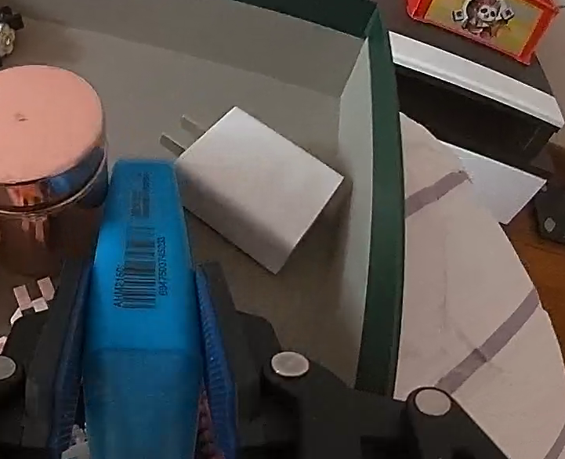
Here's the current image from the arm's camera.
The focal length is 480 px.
<question>Estimate how far from the lens the copper-lidded jar at column 27, row 169 is.</question>
<answer>~0.104 m</answer>
<question>Distance of the surface at column 450, row 229 from the lens?</question>
<answer>~0.205 m</answer>
<question>what is distance of the white charger at column 252, row 196 to the camera</question>
<answer>~0.158 m</answer>
<question>The surface at column 450, row 229 is how far from the blue case at column 144, row 269?</question>
<answer>~0.143 m</answer>
<question>What's the straight distance from the surface at column 143, row 119 over to the white charger at column 252, row 196?</question>
<answer>~0.067 m</answer>
